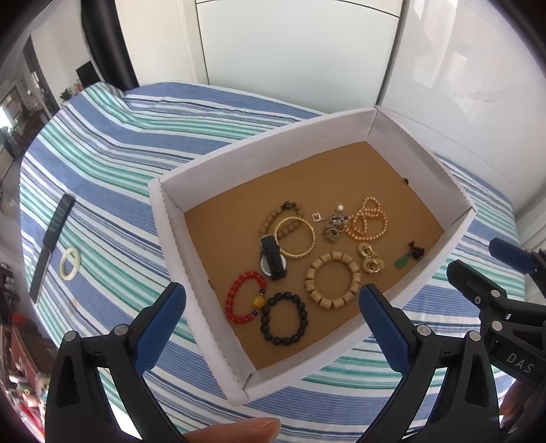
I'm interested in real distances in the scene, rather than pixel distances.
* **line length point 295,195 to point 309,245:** 0.097 m
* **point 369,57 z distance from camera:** 0.328 m
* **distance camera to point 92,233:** 0.338 m
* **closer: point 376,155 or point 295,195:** Point 295,195
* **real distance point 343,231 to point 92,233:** 0.509 m
